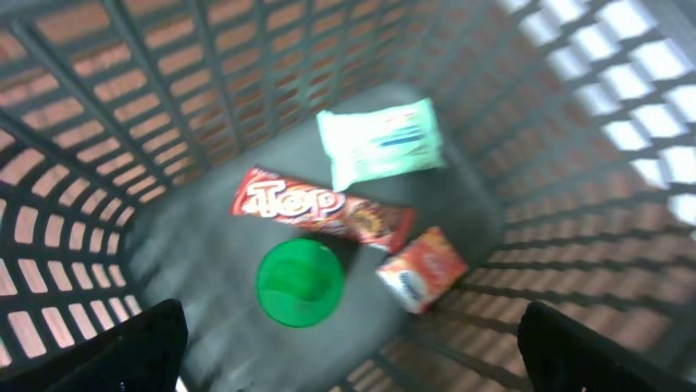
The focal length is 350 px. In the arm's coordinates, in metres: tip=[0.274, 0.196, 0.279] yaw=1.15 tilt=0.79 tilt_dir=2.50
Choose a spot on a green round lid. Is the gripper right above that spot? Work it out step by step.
Green round lid: at (300, 272)
Where the gripper would land: (296, 314)
Gap right in the image ~ 0.001 m
Gap up in the image ~ 0.029 m
Image right, in the arm's axes = (cos(yaw), sin(yaw)) = (cos(1.15), sin(1.15)) = (0.408, 0.913)
Image up, in the arm's axes = (-sin(yaw), cos(yaw)) = (-0.913, 0.408)
Move = gap right * image right + gap up * image up = 0.001 * (0.408, 0.913) + 0.029 * (-0.913, 0.408) = (-0.026, 0.013) m
Goal = tip + move = (0.274, 0.196) + (-0.026, 0.013) = (0.248, 0.209) m
Distance to move = sqrt((-0.026)**2 + 0.013**2) = 0.029 m
Lined up (within 0.02 m)? 0.029 >= 0.02, so no
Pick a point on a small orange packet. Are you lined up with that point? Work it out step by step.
Small orange packet: at (421, 271)
Where the gripper would land: (296, 314)
Gap right in the image ~ 0.121 m
Gap up in the image ~ 0.039 m
Image right, in the arm's axes = (cos(yaw), sin(yaw)) = (cos(1.15), sin(1.15)) = (0.408, 0.913)
Image up, in the arm's axes = (-sin(yaw), cos(yaw)) = (-0.913, 0.408)
Move = gap right * image right + gap up * image up = 0.121 * (0.408, 0.913) + 0.039 * (-0.913, 0.408) = (0.014, 0.126) m
Goal = tip + move = (0.274, 0.196) + (0.014, 0.126) = (0.288, 0.322) m
Distance to move = sqrt(0.014**2 + 0.126**2) = 0.127 m
Lined up (within 0.02 m)? 0.127 >= 0.02, so no
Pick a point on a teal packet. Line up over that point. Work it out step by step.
Teal packet: at (383, 143)
Where the gripper would land: (296, 314)
Gap right in the image ~ 0.087 m
Gap up in the image ~ 0.174 m
Image right, in the arm's axes = (cos(yaw), sin(yaw)) = (cos(1.15), sin(1.15)) = (0.408, 0.913)
Image up, in the arm's axes = (-sin(yaw), cos(yaw)) = (-0.913, 0.408)
Move = gap right * image right + gap up * image up = 0.087 * (0.408, 0.913) + 0.174 * (-0.913, 0.408) = (-0.123, 0.150) m
Goal = tip + move = (0.274, 0.196) + (-0.123, 0.150) = (0.151, 0.346) m
Distance to move = sqrt((-0.123)**2 + 0.150**2) = 0.194 m
Lined up before moving (within 0.02 m)? 0.194 >= 0.02, so no
